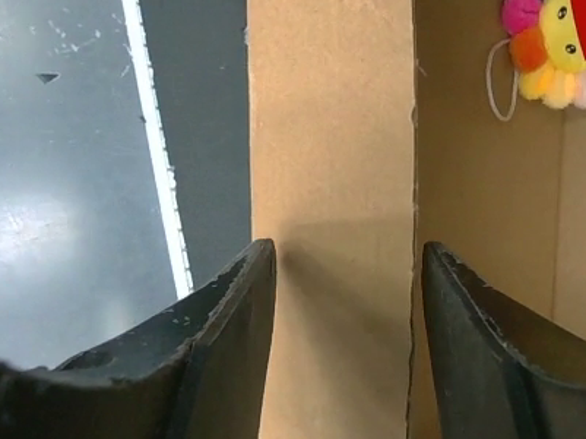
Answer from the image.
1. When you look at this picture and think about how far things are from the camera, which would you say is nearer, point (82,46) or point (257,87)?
Point (257,87)
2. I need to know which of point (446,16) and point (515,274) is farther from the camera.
Point (515,274)
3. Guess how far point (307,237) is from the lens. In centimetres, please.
About 14.5 cm
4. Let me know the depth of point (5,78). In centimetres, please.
About 31.9 cm
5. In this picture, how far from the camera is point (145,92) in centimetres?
About 30.4 cm
